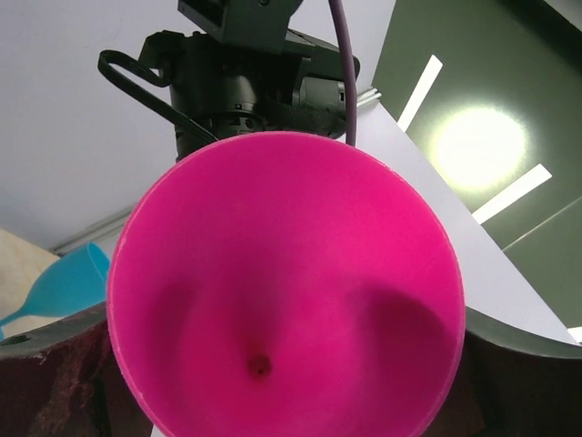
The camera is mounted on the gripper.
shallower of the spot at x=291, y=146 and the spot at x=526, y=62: The spot at x=291, y=146
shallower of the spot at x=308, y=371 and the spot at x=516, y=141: The spot at x=308, y=371
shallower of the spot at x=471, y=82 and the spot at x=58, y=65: The spot at x=58, y=65
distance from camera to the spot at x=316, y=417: 0.084 m
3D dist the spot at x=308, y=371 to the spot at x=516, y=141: 2.360 m
